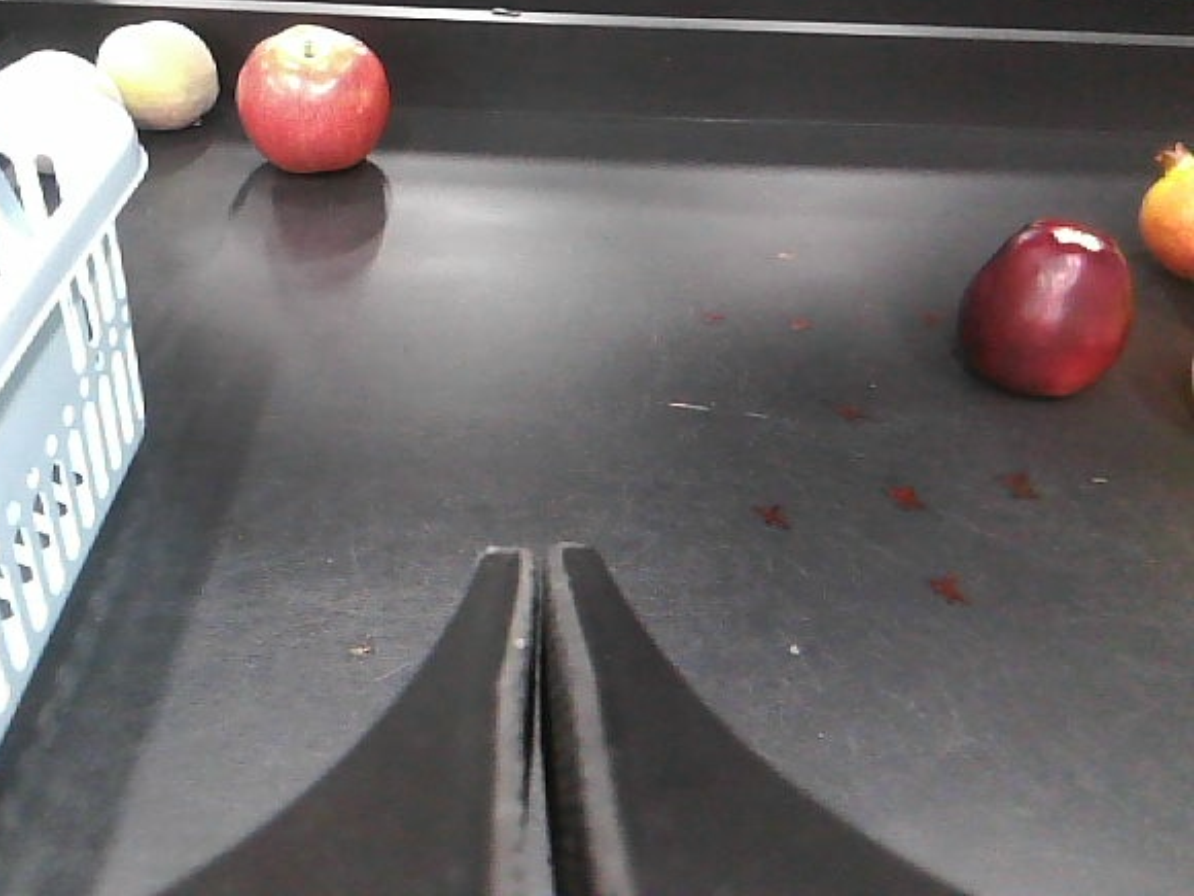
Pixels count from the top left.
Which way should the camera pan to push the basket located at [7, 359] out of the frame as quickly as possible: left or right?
Right.
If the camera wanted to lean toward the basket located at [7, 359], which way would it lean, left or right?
Left.
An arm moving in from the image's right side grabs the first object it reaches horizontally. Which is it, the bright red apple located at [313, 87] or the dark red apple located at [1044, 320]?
The dark red apple.
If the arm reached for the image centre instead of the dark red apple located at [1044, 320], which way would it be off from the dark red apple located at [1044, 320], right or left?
Left.
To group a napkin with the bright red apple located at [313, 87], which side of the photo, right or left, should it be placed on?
Left.
